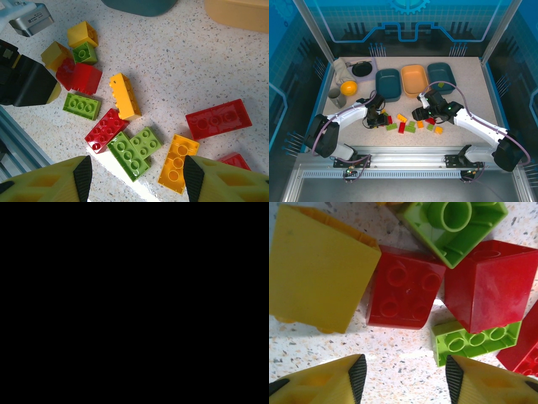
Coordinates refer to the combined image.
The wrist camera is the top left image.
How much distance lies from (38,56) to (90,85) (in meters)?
0.17

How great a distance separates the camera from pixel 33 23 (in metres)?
0.20

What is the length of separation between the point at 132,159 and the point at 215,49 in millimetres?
189

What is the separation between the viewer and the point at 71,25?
0.32 metres

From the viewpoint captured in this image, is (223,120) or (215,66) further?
(215,66)

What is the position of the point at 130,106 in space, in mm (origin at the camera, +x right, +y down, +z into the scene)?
(-6, 5, 217)

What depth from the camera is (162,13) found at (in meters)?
0.24

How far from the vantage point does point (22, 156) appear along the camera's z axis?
312 millimetres

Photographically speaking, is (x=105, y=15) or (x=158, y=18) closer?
(x=158, y=18)

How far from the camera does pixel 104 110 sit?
265 millimetres

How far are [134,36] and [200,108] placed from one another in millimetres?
153

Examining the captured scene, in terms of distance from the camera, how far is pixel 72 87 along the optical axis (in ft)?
0.85

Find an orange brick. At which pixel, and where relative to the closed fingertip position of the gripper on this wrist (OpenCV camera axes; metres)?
(178, 161), offset (0.051, 0.037, 0.105)

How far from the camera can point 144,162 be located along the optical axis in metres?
0.22

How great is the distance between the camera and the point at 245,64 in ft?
0.68

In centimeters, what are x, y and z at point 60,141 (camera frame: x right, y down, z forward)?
(-13.0, 6.8, 28.5)

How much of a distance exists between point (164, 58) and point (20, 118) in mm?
302

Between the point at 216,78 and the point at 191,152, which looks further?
the point at 216,78
